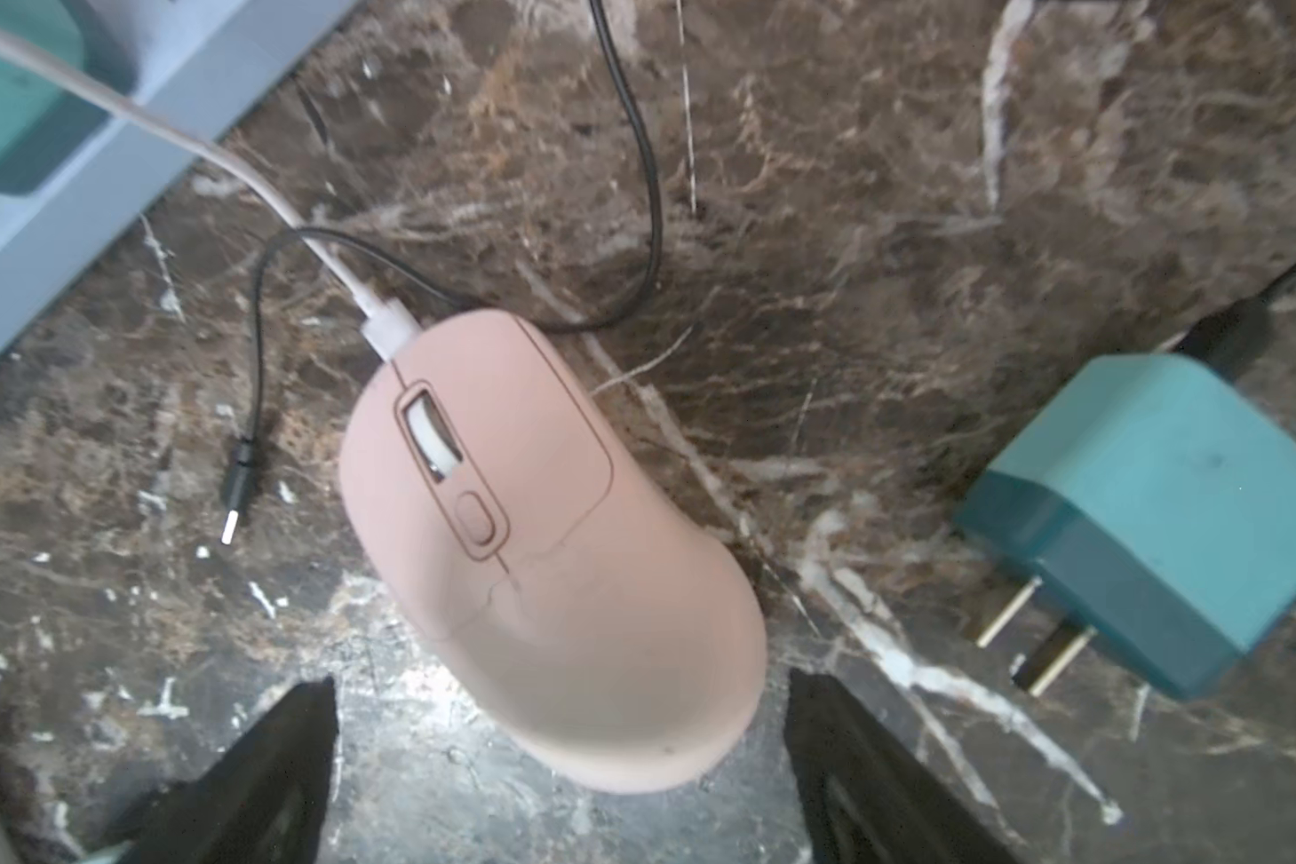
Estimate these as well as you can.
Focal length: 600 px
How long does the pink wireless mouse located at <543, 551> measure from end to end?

10.1 centimetres

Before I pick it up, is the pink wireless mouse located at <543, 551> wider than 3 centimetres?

yep

